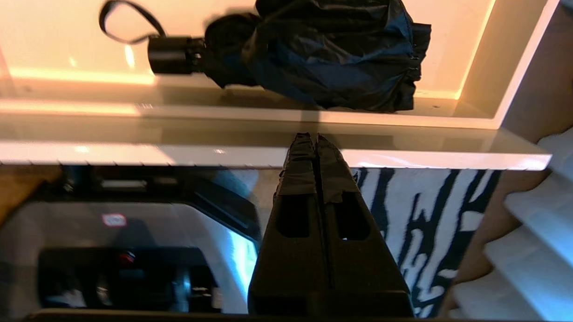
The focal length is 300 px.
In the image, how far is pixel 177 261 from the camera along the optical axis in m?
0.521

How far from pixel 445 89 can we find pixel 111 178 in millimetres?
542

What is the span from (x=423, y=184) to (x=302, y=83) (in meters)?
0.672

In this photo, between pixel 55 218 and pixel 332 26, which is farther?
pixel 55 218

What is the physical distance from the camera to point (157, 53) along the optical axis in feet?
0.966

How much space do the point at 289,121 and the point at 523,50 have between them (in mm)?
248

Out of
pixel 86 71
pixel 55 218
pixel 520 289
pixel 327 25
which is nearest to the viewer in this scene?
pixel 327 25

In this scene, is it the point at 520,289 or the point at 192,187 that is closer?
the point at 192,187

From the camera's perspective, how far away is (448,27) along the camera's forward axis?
34.4cm

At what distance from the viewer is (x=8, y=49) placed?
0.309 metres

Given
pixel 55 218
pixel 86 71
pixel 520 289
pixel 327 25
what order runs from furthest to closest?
pixel 520 289 → pixel 55 218 → pixel 86 71 → pixel 327 25

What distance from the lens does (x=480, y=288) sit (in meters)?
0.925

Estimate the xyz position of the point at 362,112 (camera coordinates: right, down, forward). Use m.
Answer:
(0.077, -0.049, 0.304)

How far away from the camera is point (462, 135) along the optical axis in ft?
0.980

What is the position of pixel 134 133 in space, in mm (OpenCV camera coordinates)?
(-135, -24, 263)

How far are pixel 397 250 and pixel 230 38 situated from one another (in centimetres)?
81.2

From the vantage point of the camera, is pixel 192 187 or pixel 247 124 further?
pixel 192 187

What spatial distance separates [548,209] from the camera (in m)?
0.784

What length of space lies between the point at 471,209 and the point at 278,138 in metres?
0.796

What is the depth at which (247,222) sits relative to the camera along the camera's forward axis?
550 mm

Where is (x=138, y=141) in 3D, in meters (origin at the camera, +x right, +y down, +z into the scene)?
(-0.125, -0.016, 0.251)

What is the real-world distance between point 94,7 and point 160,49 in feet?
0.271

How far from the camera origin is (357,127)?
30.0cm
